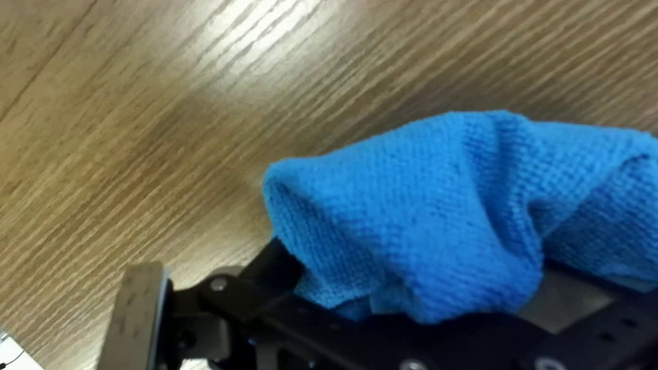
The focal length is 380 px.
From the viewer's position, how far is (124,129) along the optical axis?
14.5 centimetres

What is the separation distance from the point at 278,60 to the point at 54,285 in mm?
149

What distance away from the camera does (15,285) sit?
178mm

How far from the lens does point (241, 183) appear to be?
143mm

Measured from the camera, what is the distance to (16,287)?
0.179 m

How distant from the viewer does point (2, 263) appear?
17.5 cm

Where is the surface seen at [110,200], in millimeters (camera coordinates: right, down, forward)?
(-91, 6, 156)

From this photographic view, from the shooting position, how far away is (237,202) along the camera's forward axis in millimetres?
146

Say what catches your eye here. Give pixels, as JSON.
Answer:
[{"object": "towel", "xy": [421, 211]}]

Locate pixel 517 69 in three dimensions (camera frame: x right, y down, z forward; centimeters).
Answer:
(5.7, -3.6, 11.6)

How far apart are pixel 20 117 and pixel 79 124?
0.089ft

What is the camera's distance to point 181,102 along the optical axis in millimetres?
138

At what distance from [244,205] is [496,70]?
9.9cm

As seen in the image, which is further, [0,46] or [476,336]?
[0,46]

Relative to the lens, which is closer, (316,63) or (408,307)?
(408,307)

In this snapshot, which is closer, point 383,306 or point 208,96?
point 383,306

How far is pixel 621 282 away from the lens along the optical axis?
0.348 ft

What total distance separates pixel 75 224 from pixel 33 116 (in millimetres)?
47
